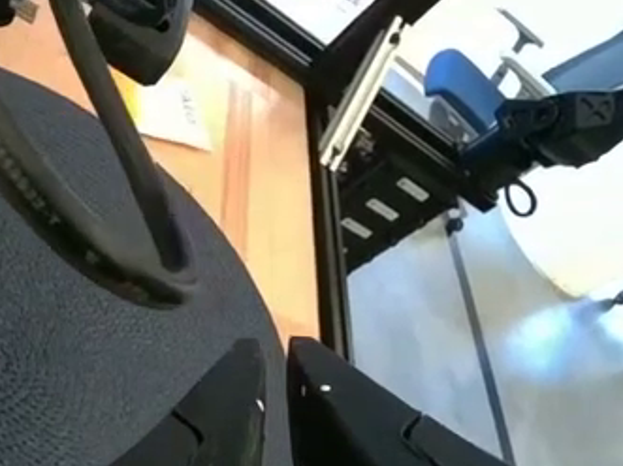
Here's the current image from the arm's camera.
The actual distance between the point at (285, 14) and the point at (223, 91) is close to seventeen centimetres.
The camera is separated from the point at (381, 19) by fifty-nine centimetres.
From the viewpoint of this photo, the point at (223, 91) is fifty-three centimetres away.
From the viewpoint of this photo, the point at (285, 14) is sixty-five centimetres away.
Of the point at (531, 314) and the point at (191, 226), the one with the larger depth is the point at (531, 314).
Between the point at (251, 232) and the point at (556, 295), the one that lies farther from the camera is the point at (556, 295).
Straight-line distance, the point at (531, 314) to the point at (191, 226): two hundred eighty-one centimetres.
